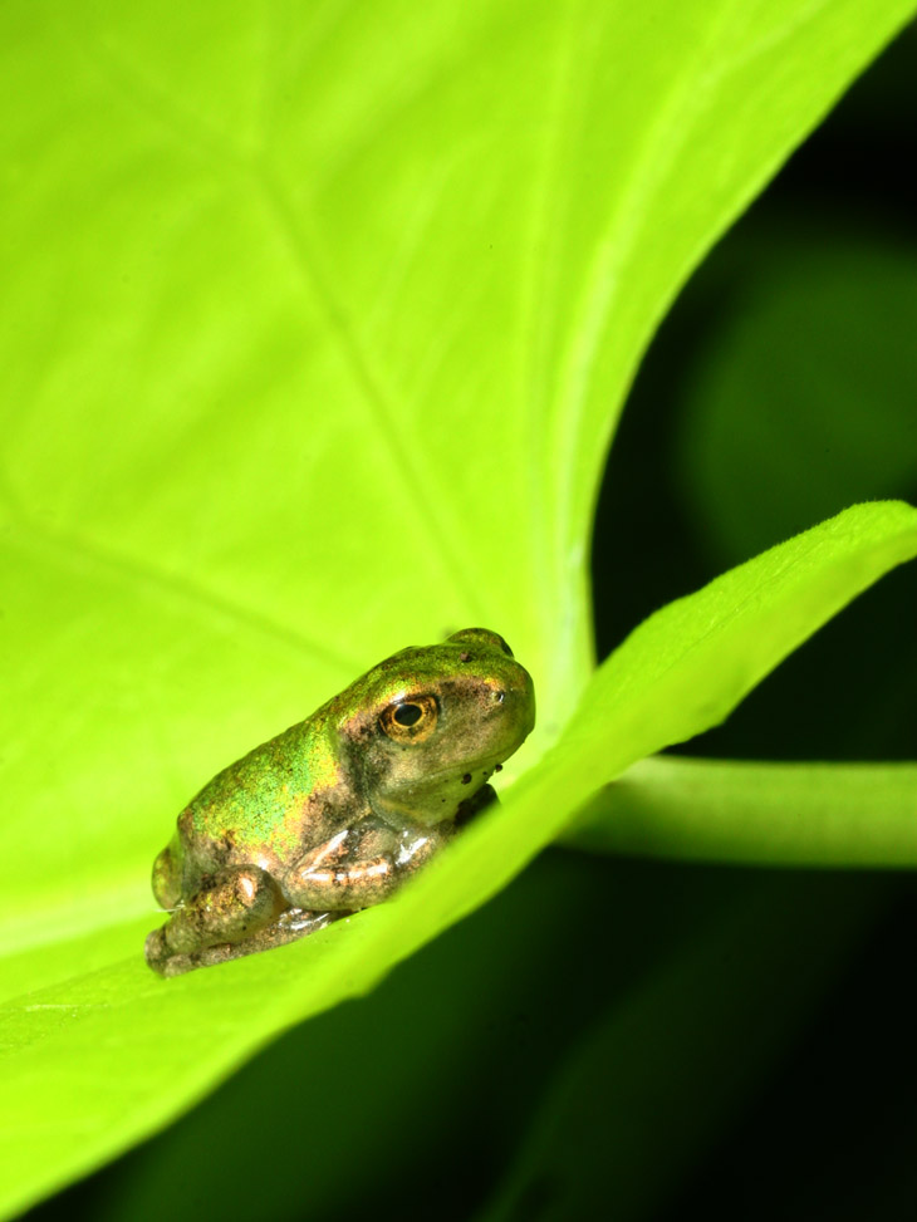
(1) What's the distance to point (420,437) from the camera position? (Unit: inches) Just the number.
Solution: 2.8
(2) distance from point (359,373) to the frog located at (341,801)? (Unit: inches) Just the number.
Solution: 0.6
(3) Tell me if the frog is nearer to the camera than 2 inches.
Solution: No.
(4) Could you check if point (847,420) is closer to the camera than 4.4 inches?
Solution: Yes.
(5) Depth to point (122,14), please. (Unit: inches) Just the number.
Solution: 2.8
